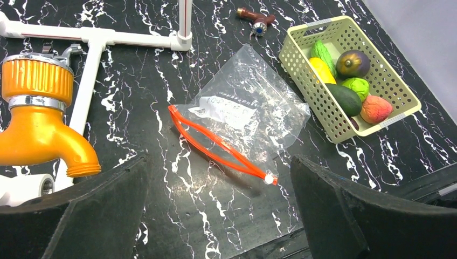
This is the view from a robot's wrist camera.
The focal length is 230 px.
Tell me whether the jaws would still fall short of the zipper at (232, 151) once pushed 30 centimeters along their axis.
no

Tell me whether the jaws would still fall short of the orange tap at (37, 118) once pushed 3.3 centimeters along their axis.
no

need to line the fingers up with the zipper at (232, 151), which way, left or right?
right

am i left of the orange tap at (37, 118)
no

